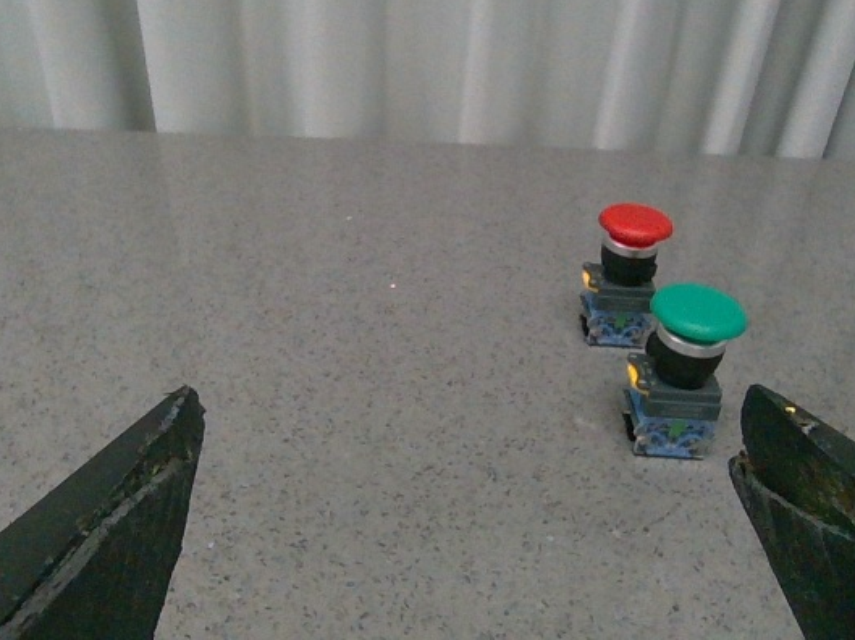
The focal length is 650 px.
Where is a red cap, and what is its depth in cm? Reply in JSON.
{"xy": [639, 227], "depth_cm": 33.8}
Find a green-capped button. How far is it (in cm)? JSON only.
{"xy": [703, 315], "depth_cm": 26.2}
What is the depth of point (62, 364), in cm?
34.7
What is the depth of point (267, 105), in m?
0.69
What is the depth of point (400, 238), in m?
0.49
